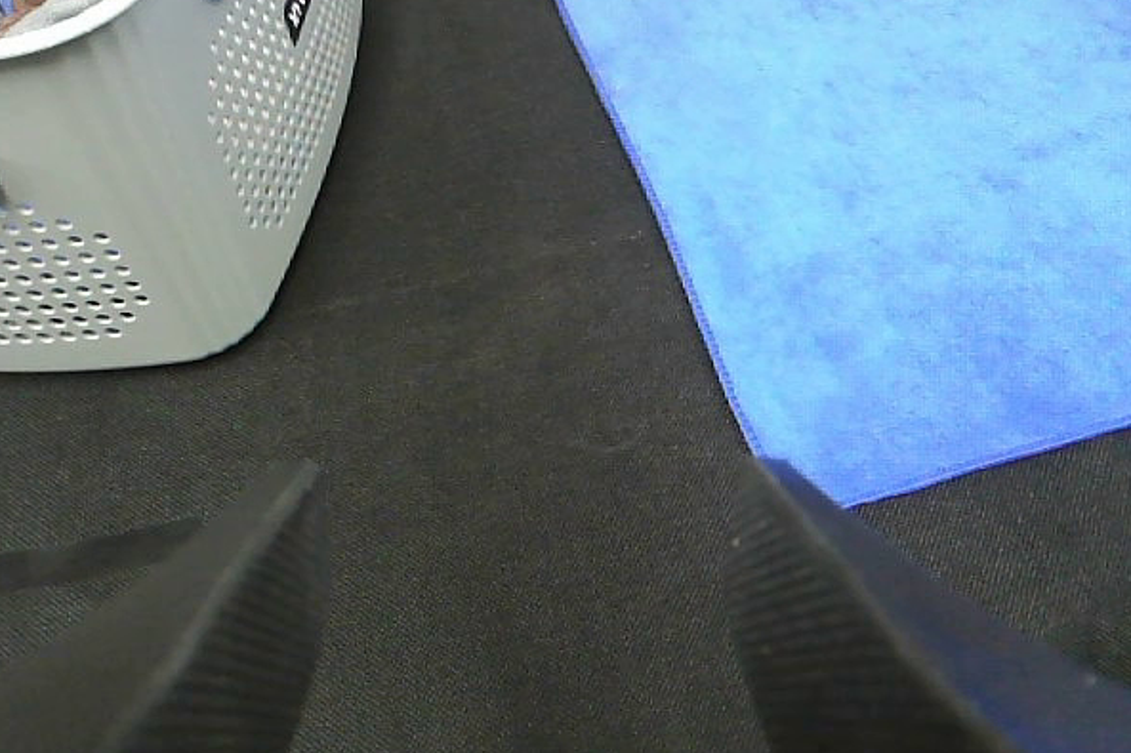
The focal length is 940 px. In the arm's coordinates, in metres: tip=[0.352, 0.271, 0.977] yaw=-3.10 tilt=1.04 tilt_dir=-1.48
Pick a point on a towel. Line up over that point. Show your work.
Towel: at (872, 151)
Where the gripper would land: below the picture
Offset right in the picture ~ 0.173 m
Offset up in the picture ~ 0.318 m
Picture right, in the arm's axes = (cos(yaw), sin(yaw)) = (cos(-3.10), sin(-3.10)) = (-0.999, -0.042)
Picture up, in the arm's axes = (-sin(yaw), cos(yaw)) = (0.042, -0.999)
Move = offset right * picture right + offset up * picture up = 0.173 * (-0.999, -0.042) + 0.318 * (0.042, -0.999) = (-0.159, -0.325) m
Goal = tip + move = (0.352, 0.271) + (-0.159, -0.325) = (0.193, -0.054) m
Distance to move = sqrt((-0.159)**2 + (-0.325)**2) = 0.362 m
Lined up already (within 0.02 m)? 0.362 >= 0.02, so no
